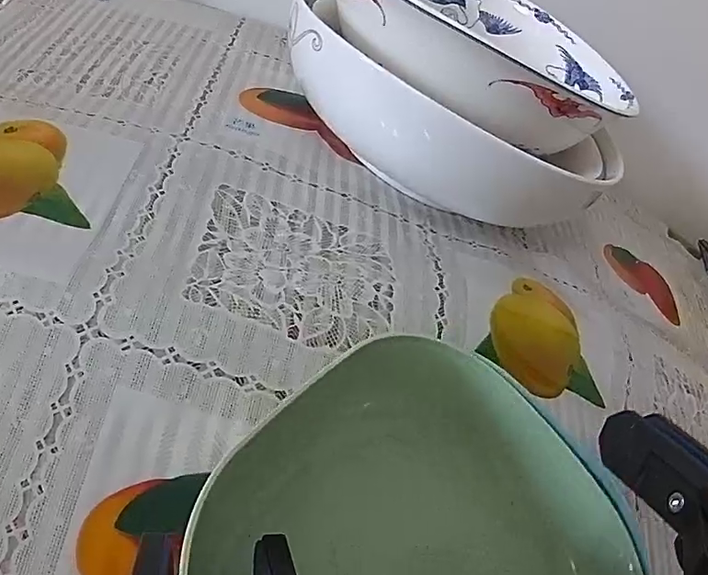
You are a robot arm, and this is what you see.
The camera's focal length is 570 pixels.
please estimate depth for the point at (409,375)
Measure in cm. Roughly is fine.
17 centimeters
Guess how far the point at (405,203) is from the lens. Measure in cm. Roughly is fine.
29 centimeters
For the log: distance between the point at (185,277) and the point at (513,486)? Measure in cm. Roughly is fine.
13 centimeters
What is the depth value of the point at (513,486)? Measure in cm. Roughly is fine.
17 centimeters
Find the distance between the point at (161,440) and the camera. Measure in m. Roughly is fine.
0.16 meters
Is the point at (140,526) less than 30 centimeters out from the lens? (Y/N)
Y
